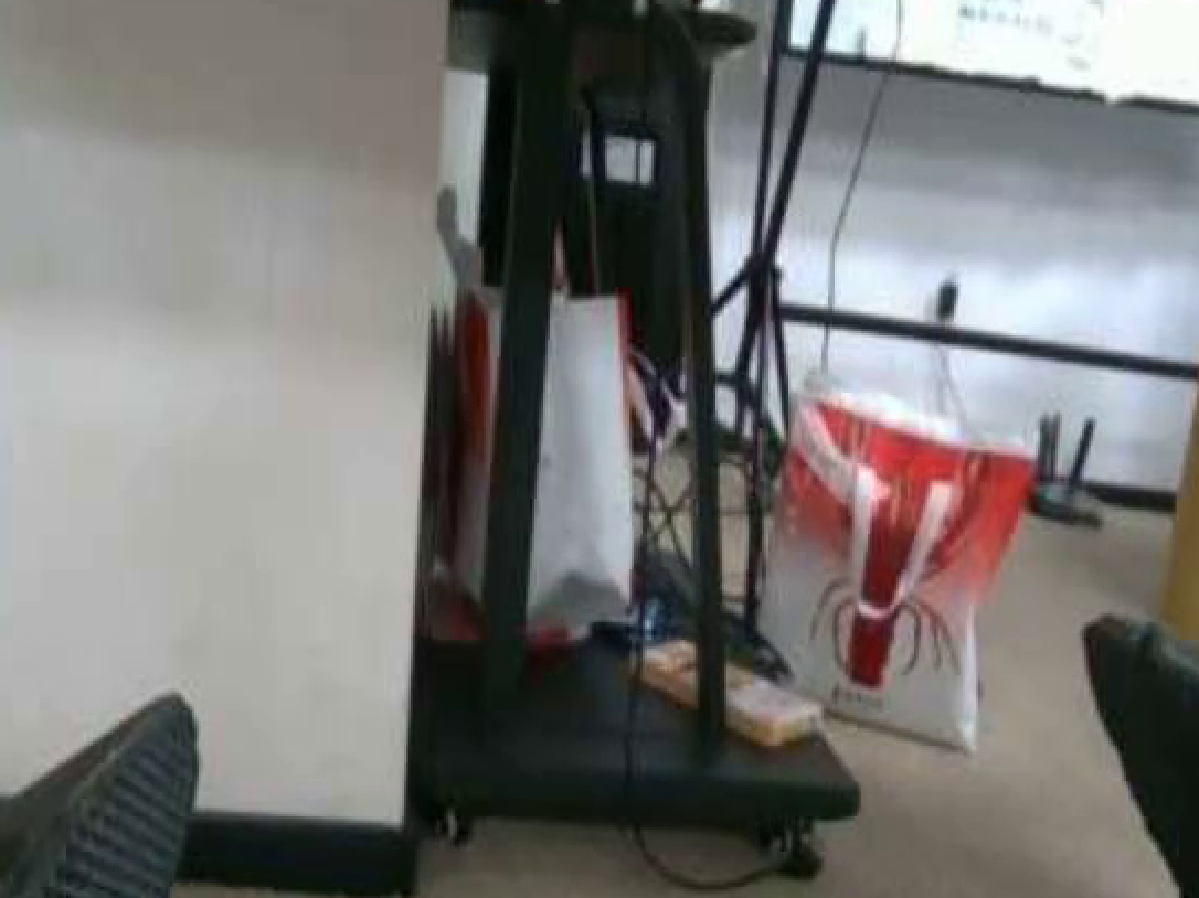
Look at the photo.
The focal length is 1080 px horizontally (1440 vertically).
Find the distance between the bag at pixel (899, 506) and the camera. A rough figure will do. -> 1.30 metres.
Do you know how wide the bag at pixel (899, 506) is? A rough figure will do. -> 0.26 metres.
